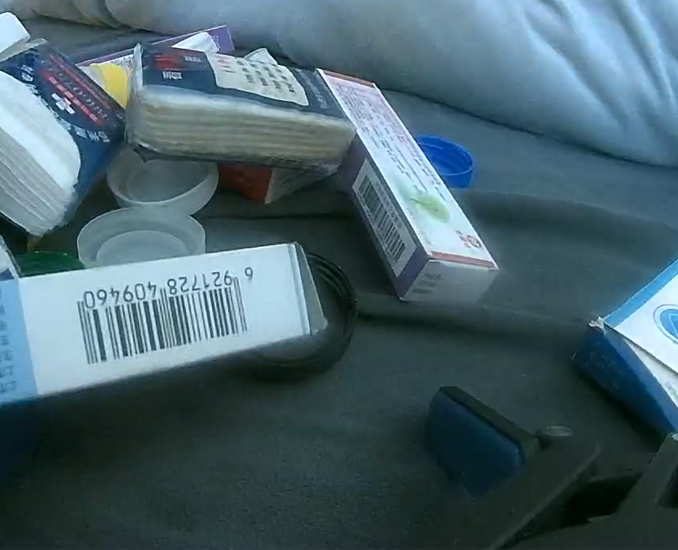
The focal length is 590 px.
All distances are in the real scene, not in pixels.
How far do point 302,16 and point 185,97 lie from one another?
0.225 metres

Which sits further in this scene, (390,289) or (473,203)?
(473,203)

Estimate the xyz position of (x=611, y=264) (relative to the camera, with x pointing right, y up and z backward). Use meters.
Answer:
(0.109, 0.003, -0.221)

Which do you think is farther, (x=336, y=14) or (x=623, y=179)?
(x=336, y=14)

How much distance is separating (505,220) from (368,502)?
0.464 feet

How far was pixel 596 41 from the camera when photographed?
30.4cm

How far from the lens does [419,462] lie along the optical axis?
0.142 meters

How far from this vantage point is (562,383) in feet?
0.547

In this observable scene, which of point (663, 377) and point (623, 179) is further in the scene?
point (623, 179)

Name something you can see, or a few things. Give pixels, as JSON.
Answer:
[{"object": "long blue-and-white box", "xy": [7, 345]}]

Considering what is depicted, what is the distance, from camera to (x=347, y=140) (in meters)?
0.196

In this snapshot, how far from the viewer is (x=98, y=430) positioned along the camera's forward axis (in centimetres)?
12.9

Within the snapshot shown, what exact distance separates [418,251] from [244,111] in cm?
6.8

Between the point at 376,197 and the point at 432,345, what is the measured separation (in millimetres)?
49

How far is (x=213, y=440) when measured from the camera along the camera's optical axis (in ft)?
0.450

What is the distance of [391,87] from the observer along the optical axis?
368 mm

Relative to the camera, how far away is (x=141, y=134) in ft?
0.553

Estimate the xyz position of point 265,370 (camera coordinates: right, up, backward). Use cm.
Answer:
(-1.8, -2.5, -15.2)
